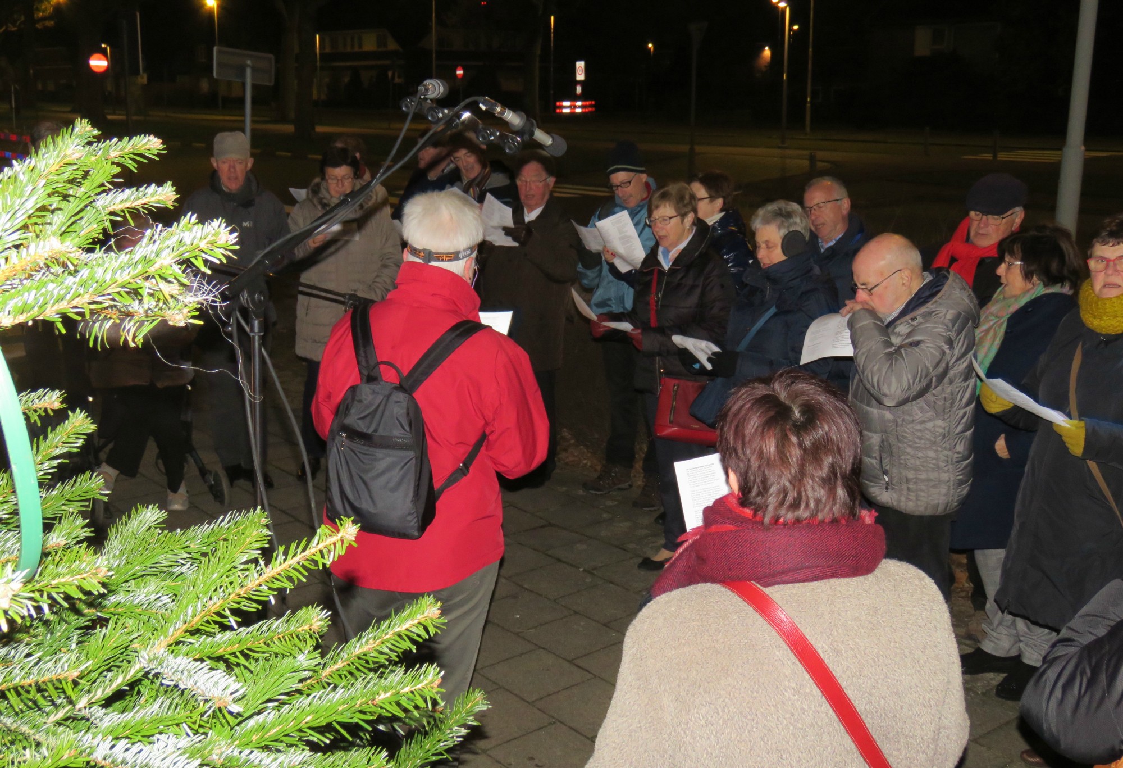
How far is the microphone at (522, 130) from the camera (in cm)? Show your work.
Opposite edges: (479, 98), (564, 152)
Real span across the line of sight: about 31.5 cm
Span in the image = sqrt((564 - 479)^2 + (152 - 98)^2) = 101 px
Focal length: about 1000 px
Depth = focal length * real span / span in the image = 1000 * 31.5 / 101 = 311.9 cm
